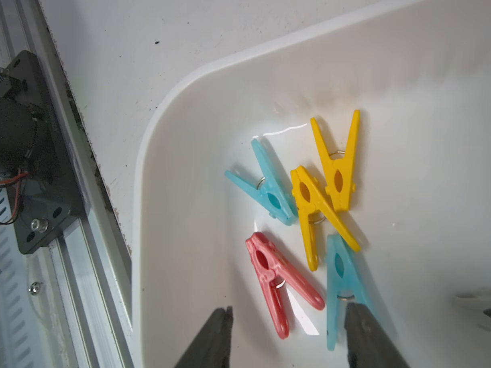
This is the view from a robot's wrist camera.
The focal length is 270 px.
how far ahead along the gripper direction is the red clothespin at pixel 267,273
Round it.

2 inches

